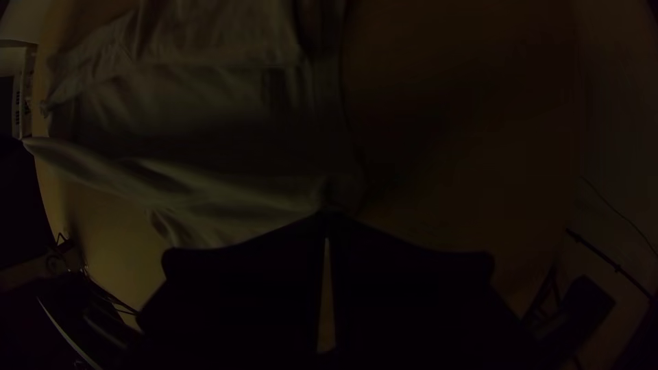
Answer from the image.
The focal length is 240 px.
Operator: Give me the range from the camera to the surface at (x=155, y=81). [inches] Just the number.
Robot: 5.8
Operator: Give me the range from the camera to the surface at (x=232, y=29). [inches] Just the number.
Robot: 5.3
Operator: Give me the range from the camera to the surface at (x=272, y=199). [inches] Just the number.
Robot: 6.1
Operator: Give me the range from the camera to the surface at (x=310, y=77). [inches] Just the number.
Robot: 6.6
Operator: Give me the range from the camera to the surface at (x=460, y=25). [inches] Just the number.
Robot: 6.2
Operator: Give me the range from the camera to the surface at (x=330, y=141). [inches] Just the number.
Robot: 6.5
